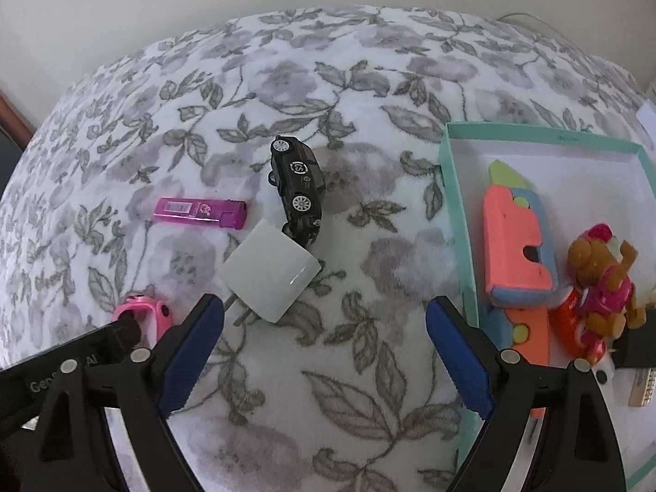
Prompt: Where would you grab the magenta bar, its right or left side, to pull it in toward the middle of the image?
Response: right

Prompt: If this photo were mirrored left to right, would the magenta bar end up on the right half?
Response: yes

